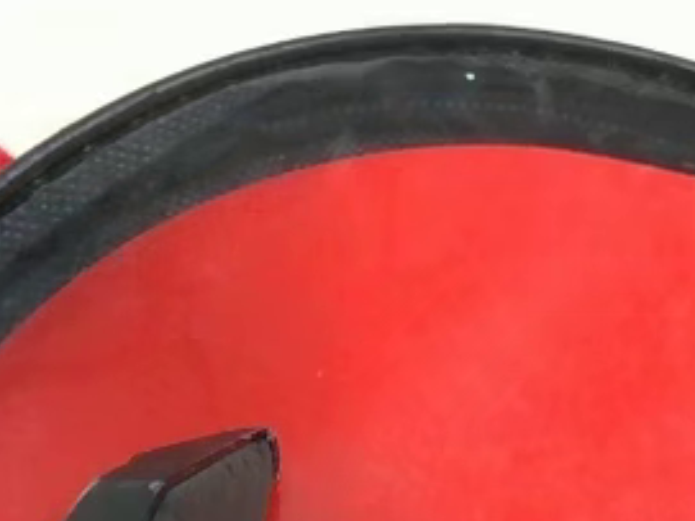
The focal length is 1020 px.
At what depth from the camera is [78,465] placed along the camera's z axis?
0.338 ft

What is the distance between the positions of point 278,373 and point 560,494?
0.033 m

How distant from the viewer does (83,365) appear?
0.109 metres

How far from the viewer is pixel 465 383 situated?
4.44 inches

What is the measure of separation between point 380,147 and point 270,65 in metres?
0.016

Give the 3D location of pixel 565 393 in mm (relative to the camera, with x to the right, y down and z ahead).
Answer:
(25, 15, 113)

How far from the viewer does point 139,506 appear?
7.6 centimetres

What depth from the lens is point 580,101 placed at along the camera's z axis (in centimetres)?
13.4

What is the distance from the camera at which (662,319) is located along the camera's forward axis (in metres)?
0.119

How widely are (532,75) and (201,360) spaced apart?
5.8cm

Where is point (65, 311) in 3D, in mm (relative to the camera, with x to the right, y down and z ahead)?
(-29, 6, 112)

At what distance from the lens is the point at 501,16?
17.3 centimetres

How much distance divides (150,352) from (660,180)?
67mm

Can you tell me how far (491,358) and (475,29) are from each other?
4.5 centimetres

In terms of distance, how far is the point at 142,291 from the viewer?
0.115m

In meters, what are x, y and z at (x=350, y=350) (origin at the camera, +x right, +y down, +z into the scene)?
(0.000, 0.010, 0.114)

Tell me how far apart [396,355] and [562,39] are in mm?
51

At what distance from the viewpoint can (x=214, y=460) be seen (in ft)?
0.299
